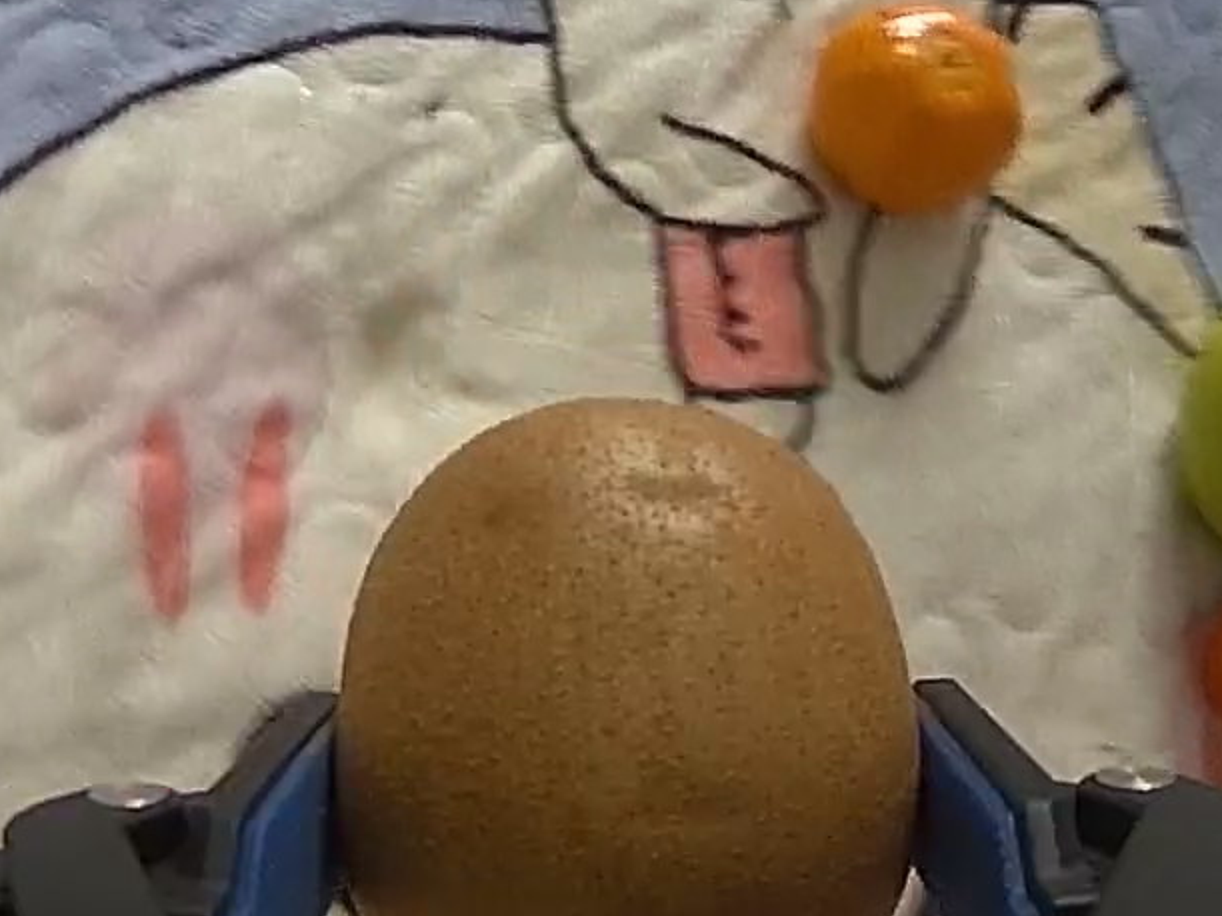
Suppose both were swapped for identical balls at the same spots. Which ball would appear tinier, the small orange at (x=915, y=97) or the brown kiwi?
The small orange.
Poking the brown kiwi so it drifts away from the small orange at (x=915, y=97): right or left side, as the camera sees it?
Right.
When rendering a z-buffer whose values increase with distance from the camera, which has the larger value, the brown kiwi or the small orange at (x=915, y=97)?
The small orange.
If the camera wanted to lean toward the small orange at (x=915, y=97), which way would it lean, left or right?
Right.
